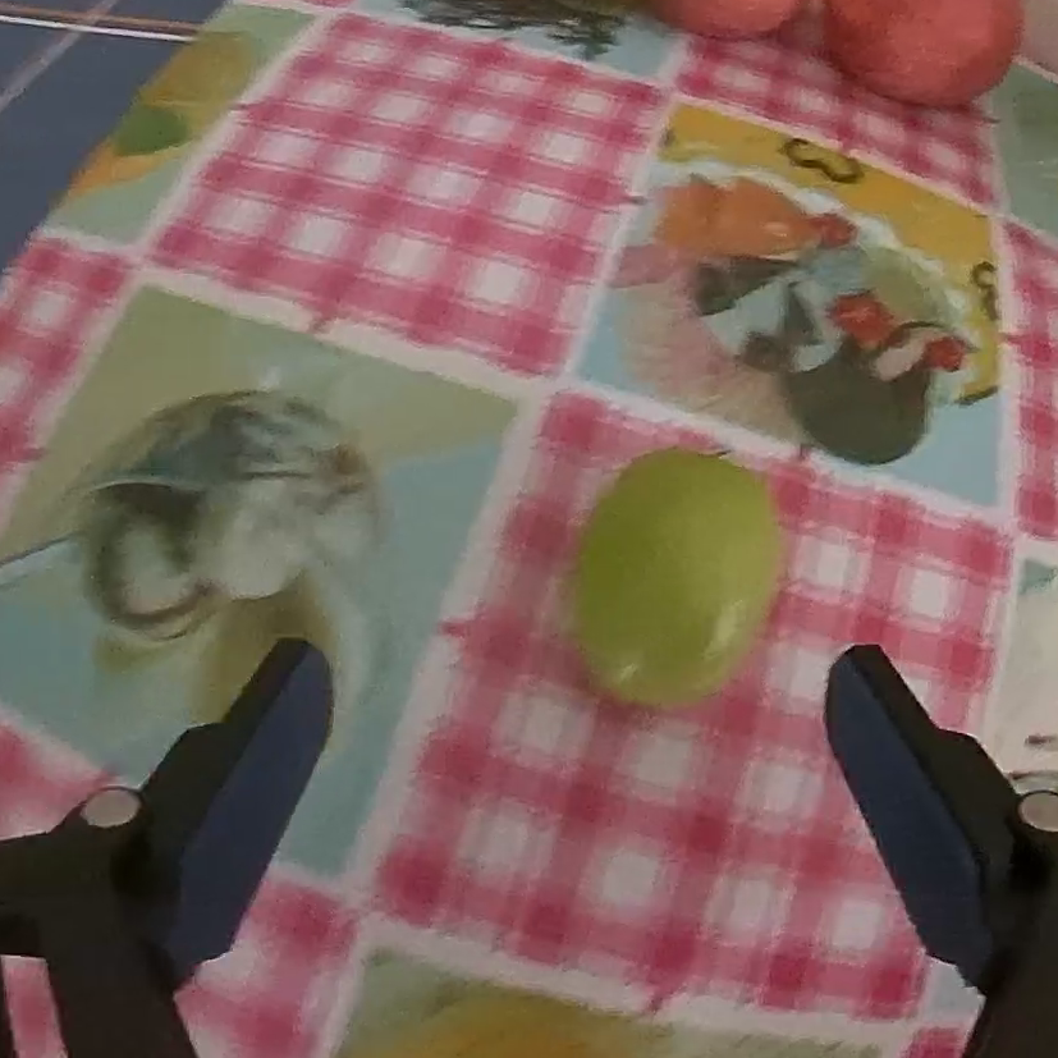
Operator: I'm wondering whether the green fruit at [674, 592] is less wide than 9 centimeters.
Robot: yes
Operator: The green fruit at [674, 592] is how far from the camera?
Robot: It's 5.2 inches away.
